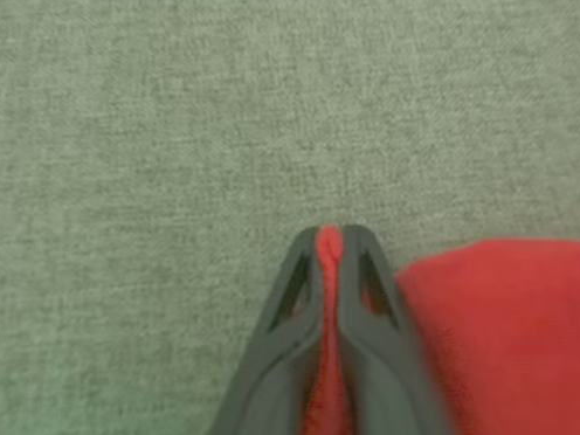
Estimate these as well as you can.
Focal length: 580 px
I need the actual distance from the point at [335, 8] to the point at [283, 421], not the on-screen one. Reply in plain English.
Roughly 8.7 centimeters.
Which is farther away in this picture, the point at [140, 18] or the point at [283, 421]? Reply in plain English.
The point at [140, 18] is more distant.
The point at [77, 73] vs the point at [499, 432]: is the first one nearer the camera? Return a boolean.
false
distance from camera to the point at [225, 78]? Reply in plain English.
Estimated at 11.5 centimeters.
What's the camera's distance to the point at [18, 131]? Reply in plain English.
I'd say 11.2 centimeters.
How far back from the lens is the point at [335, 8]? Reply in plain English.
Its depth is about 12.1 centimeters.
